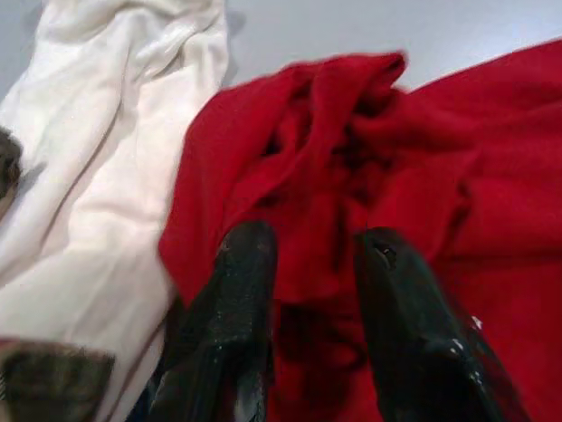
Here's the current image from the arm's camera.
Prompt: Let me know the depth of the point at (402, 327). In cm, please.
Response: approx. 6.3 cm

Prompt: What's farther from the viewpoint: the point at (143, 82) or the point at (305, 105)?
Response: the point at (143, 82)

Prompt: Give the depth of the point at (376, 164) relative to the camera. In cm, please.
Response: approx. 15.0 cm

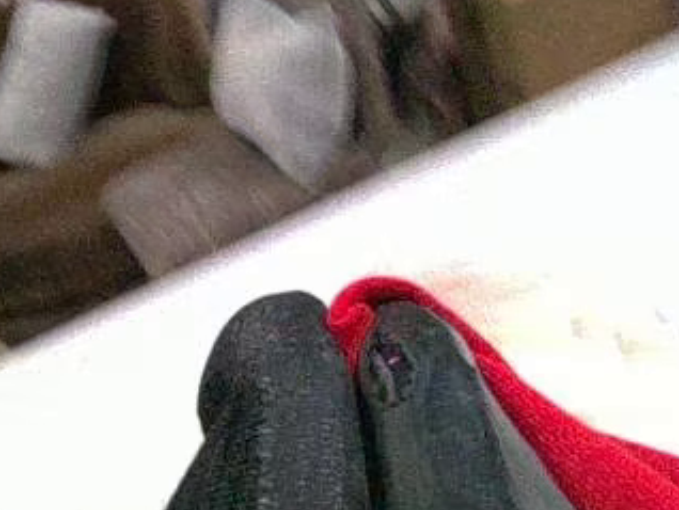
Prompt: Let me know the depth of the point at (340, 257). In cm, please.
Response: approx. 56.8 cm

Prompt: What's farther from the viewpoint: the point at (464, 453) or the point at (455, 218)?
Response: the point at (455, 218)

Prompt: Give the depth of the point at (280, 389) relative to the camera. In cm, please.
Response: approx. 7.3 cm

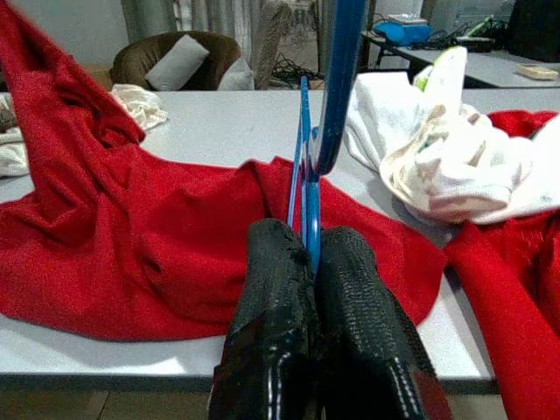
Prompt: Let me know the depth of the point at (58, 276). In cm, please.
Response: approx. 23.2 cm

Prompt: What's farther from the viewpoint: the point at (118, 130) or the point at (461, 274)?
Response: the point at (118, 130)

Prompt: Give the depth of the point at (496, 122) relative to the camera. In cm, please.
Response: approx. 46.0 cm

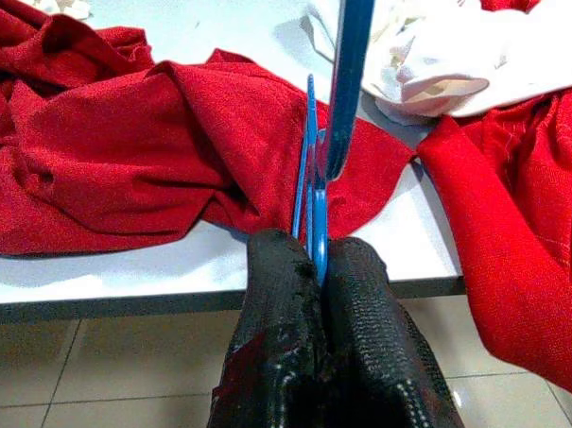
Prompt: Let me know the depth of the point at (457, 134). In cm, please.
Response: approx. 25.2 cm

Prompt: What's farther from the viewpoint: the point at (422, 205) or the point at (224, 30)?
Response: the point at (224, 30)

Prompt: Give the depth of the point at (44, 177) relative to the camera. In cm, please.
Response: approx. 19.1 cm

